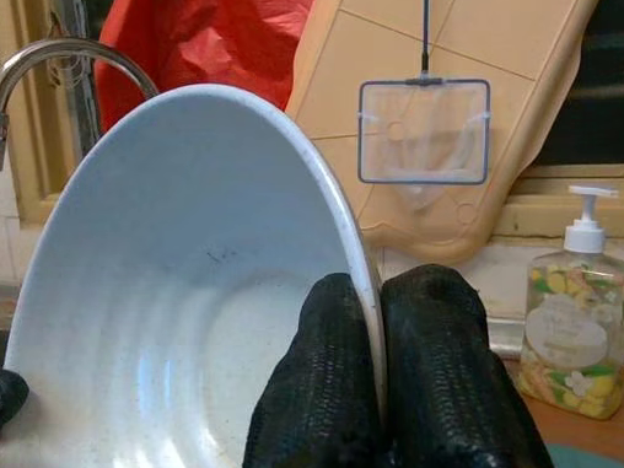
- Tell me how far into the scene the surface at 439,71 sits, measured from the camera.
(1) 255 mm (2) 497 mm
- (2)
- Let me know whether the surface at 263,208 is farther from the camera than 69 mm.
(1) Yes (2) No
- (1)
- what is the distance from camera to the surface at 32,170 minus the distance to the surface at 478,342
(1) 2390 mm (2) 626 mm (3) 1223 mm (4) 320 mm
- (2)
- Let me know the depth of the surface at 80,344.
(1) 384 mm (2) 274 mm (3) 196 mm (4) 140 mm
- (3)
- How far is the surface at 391,334 from where the picture was taken?
(1) 150 mm (2) 75 mm
- (2)
- Given 400 mm, is the surface at 82,435 nearer the camera than that?
(1) No (2) Yes
- (2)
